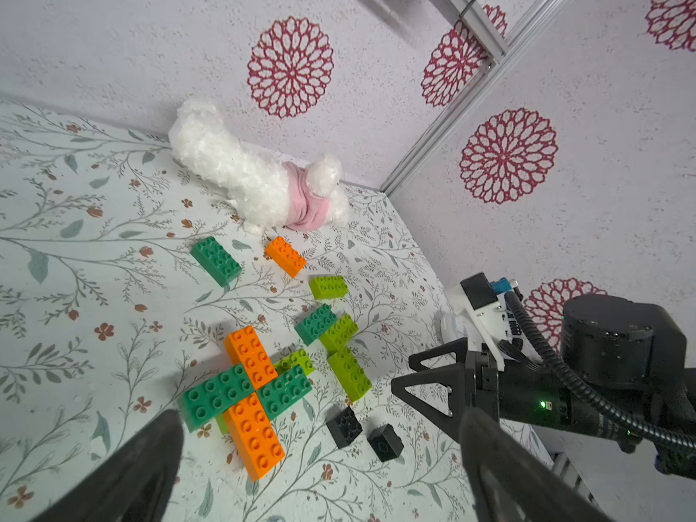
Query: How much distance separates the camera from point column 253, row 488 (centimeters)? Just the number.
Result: 28.4
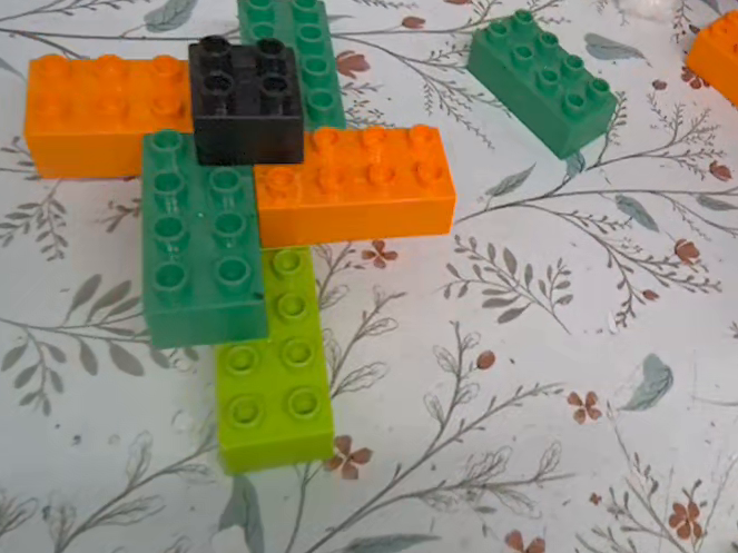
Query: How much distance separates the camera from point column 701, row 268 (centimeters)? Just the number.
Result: 29.2
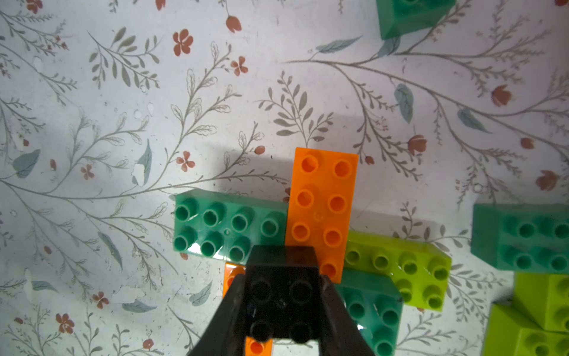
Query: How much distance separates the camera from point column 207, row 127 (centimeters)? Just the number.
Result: 14.7
